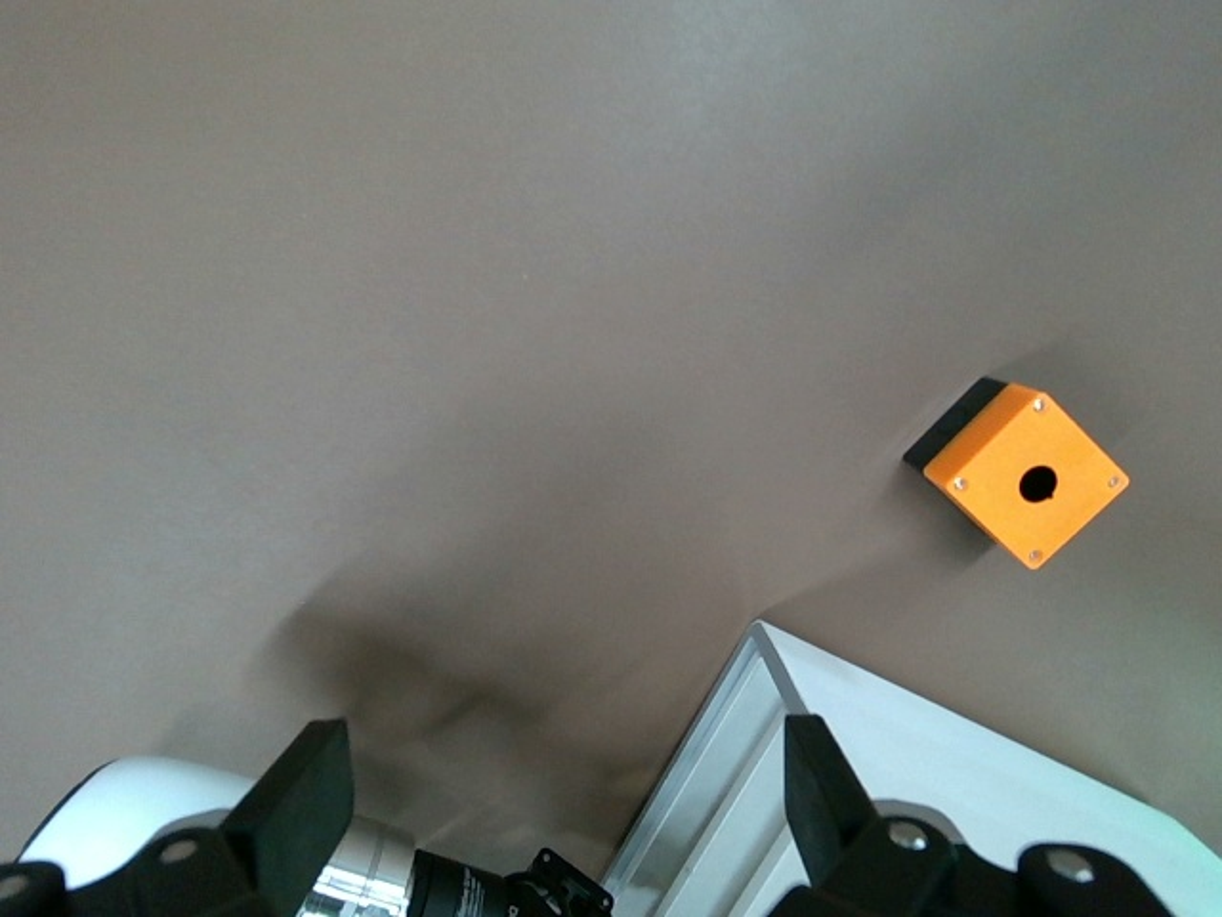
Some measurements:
How wide is the orange box where the fingers would close on it?
9.9 cm.
